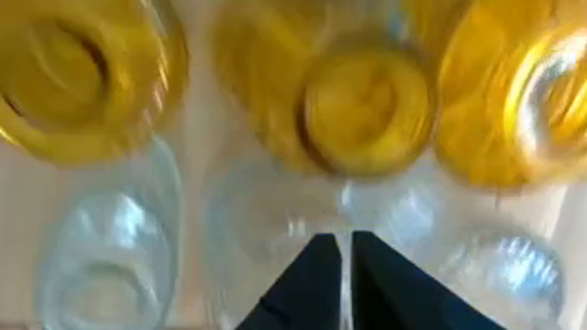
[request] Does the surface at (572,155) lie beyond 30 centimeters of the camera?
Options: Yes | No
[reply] No
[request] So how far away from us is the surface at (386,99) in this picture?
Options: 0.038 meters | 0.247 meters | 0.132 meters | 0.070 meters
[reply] 0.132 meters
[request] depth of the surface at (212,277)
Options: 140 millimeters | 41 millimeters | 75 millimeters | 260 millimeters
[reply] 260 millimeters
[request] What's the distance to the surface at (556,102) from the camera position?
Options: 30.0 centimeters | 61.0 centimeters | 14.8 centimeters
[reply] 14.8 centimeters
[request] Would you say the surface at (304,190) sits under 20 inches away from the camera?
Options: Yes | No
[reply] Yes
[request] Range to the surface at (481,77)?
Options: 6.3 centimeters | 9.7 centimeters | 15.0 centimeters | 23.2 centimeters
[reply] 15.0 centimeters
